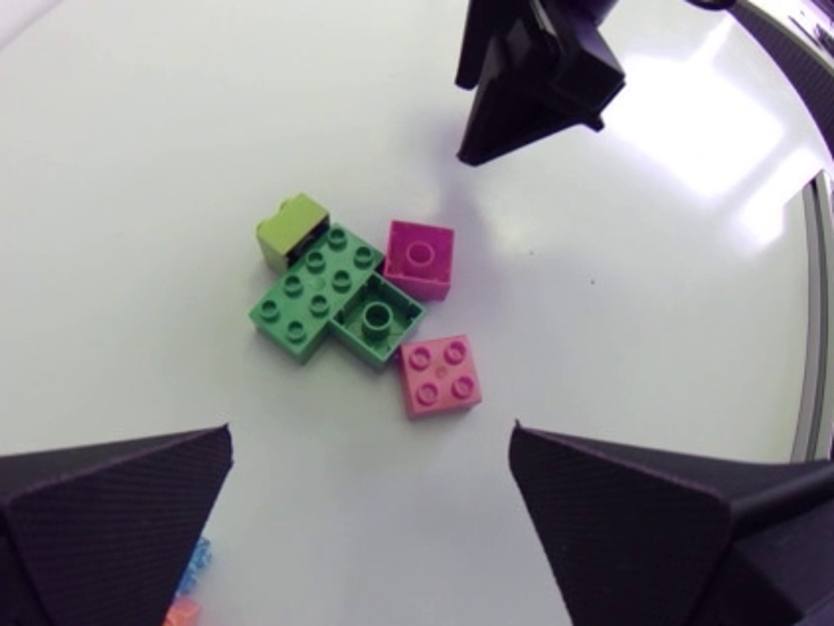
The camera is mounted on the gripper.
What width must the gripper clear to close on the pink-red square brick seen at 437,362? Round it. About 0.03 m
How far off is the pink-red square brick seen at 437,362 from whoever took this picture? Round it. About 0.19 m
